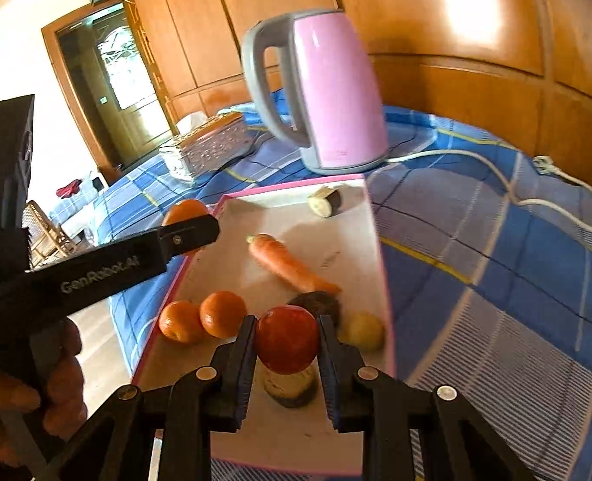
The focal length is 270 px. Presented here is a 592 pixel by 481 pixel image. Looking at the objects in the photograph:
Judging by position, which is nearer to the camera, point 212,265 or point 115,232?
point 212,265

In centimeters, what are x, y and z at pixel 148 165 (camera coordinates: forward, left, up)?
(75.4, 48.4, 25.2)

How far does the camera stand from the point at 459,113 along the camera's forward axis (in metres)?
0.365

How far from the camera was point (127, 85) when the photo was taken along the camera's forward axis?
2.978 m

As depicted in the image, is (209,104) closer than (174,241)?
No

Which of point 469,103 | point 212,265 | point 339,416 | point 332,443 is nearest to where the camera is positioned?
point 339,416

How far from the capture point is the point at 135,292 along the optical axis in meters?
0.284

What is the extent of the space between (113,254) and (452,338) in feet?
0.703

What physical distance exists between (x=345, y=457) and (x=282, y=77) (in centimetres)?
39.5

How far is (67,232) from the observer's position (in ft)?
4.999

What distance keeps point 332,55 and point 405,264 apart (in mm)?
260

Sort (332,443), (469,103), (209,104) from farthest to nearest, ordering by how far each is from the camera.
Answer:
(209,104) → (469,103) → (332,443)

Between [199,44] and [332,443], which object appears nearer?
[332,443]

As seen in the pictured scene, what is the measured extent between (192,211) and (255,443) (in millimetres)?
162

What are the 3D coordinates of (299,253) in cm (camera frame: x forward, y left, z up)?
(26.9, -0.4, -1.3)

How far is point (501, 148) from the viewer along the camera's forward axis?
31.7 centimetres

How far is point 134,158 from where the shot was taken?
11.196 feet

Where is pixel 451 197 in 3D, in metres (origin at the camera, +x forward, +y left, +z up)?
(0.276, -0.185, 0.052)

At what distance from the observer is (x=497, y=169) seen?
30.7cm

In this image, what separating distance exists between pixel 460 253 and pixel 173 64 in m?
1.285

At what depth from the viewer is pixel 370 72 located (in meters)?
0.298

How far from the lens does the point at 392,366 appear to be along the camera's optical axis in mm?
136

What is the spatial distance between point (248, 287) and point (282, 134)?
0.202 m
